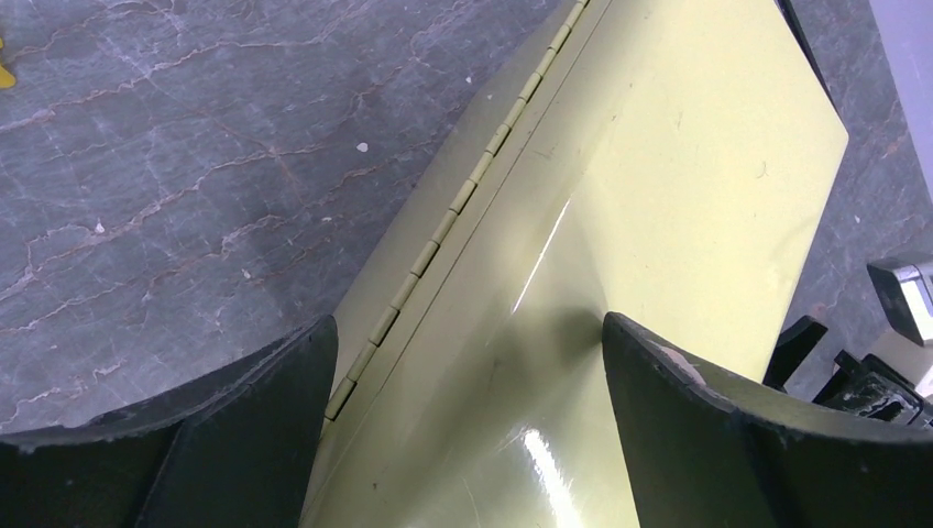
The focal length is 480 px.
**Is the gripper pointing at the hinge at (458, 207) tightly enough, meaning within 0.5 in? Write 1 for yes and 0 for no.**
0

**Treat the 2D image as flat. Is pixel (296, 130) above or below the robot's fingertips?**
above

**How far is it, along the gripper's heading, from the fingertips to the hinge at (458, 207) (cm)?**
~2.8 cm

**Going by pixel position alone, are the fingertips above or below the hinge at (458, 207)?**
below

